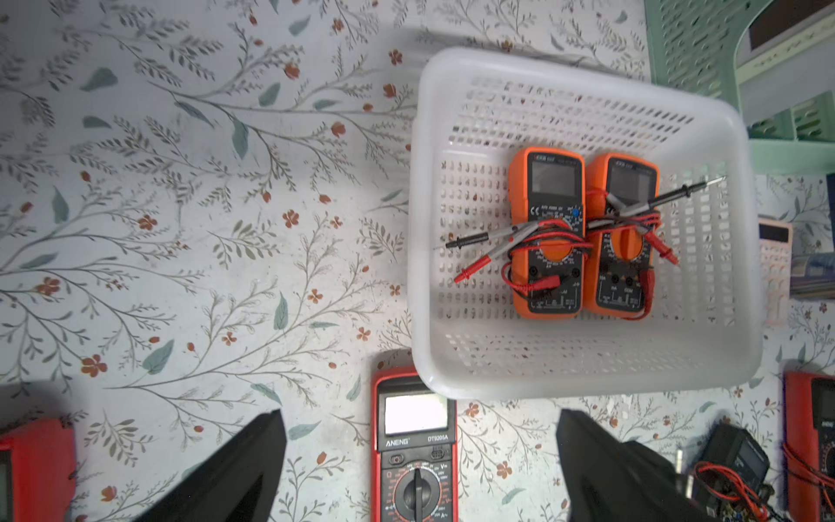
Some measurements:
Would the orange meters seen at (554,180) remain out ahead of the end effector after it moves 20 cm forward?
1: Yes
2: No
1
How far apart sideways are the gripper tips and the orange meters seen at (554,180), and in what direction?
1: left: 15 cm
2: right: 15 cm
2
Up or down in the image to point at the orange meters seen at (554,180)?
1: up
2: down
1
